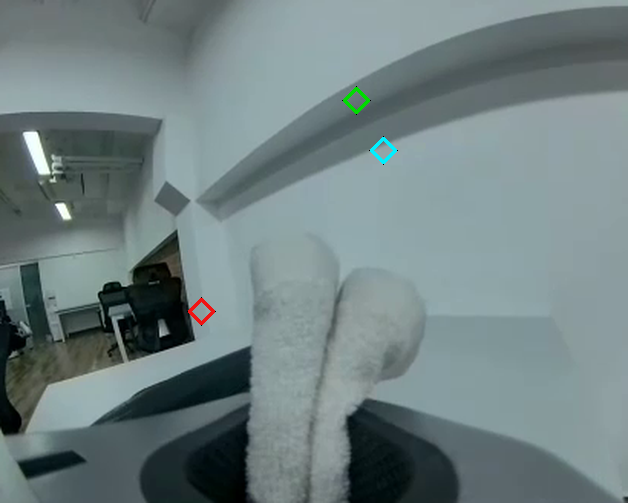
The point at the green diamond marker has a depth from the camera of 70.6 centimeters.
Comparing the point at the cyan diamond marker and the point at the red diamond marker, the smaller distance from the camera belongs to the point at the cyan diamond marker.
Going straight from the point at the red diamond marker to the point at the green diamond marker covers 152.7 centimeters.
